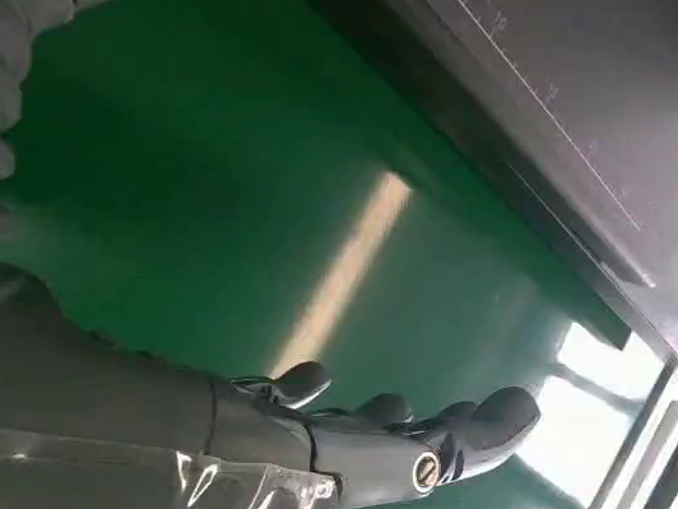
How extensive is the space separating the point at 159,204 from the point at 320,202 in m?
0.086

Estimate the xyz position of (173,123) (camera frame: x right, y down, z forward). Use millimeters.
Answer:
(-72, -58, 253)

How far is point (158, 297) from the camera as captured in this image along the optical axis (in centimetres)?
27.1

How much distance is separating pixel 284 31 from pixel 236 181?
0.248 ft

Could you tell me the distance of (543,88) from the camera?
262 mm

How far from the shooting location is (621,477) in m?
0.675

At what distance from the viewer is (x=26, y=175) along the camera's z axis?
22.9 cm

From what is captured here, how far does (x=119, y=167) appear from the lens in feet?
0.808

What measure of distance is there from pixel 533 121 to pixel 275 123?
0.420 ft

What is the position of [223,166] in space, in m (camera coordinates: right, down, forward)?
(-0.054, -0.042, 0.271)

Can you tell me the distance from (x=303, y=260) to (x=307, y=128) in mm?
72

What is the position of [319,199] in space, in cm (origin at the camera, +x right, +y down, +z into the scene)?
(-1.0, -3.0, 30.6)

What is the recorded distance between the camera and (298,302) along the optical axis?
31.7cm

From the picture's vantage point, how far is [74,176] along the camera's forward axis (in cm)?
23.8

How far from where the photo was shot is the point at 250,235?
0.949ft

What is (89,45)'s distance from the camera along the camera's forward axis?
0.227m

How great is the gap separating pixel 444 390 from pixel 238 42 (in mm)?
284
